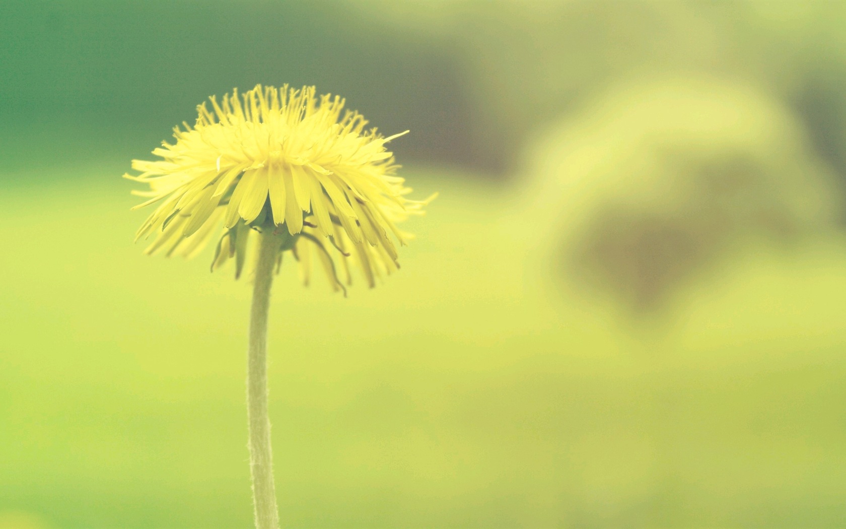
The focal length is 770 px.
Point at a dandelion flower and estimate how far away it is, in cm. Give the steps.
Position in the image: (277, 207)
Edge pixels: (263, 526), (283, 89)
Apparent span = sqrt((283 - 263)**2 + (526 - 89)**2) = 437 px
Actual span ~ 5.7 cm
Distance from the camera = focal length * actual span / apparent span = 770 * 5.7 / 437 = 10.0 cm
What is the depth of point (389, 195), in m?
0.104
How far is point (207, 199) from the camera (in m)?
0.098
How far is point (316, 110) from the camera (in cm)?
10.8
